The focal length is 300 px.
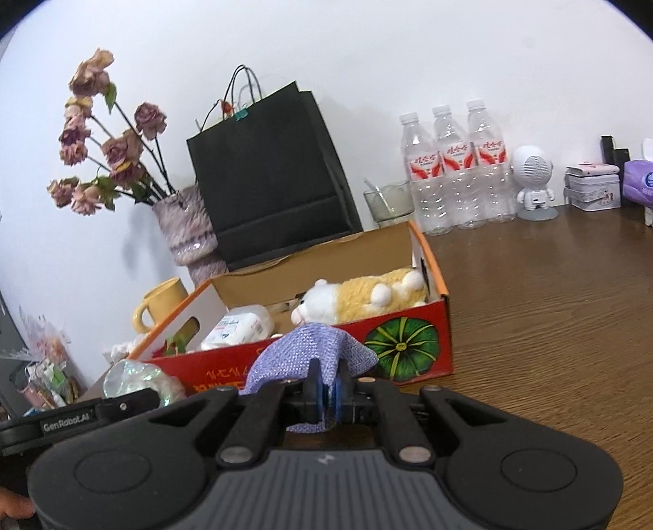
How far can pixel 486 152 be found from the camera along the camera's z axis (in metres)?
0.428

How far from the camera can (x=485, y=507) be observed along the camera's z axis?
0.037 metres

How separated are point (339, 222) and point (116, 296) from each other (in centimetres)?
87.4

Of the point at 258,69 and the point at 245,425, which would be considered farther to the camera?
the point at 258,69

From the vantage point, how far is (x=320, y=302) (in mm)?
296

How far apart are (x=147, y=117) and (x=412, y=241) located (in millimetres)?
495

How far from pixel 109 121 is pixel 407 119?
794 mm

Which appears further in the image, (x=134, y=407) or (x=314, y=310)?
(x=314, y=310)

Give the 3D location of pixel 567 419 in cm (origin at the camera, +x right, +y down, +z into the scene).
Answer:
(15.7, 8.3, 13.9)

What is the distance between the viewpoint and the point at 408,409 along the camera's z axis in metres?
0.076

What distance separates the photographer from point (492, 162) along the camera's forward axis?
1.414 ft

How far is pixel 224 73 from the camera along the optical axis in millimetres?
499

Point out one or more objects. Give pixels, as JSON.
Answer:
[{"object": "purple cloth", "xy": [310, 350]}]

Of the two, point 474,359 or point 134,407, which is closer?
point 134,407

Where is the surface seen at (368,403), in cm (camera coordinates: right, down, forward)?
(1.3, 3.4, 8.9)

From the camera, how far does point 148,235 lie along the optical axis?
2.421ft

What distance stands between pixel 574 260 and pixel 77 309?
160.1 centimetres

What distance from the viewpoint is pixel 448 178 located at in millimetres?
471
